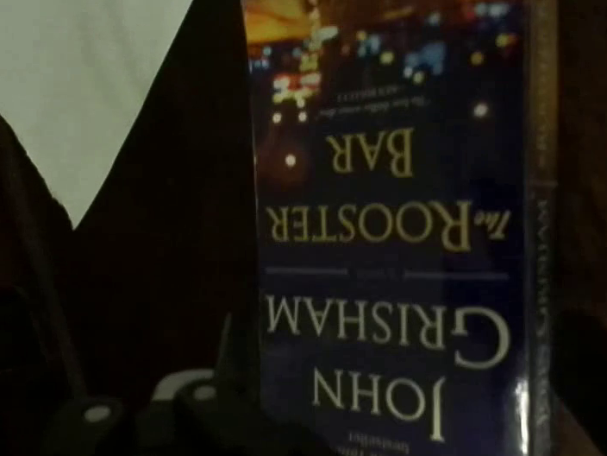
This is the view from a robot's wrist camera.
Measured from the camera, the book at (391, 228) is 20.0 cm away.
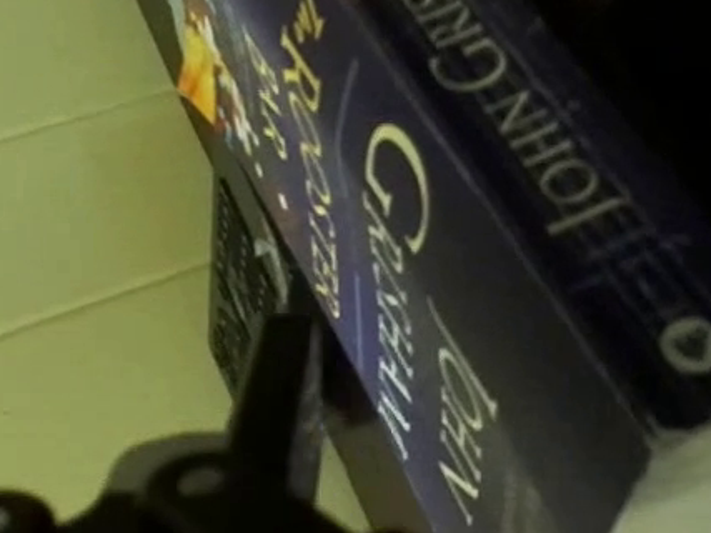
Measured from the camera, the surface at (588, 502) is 16.6 cm away.
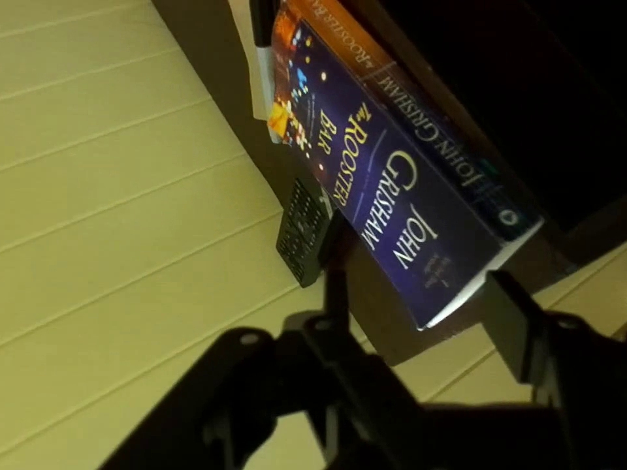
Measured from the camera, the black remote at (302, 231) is 41.7 cm away.
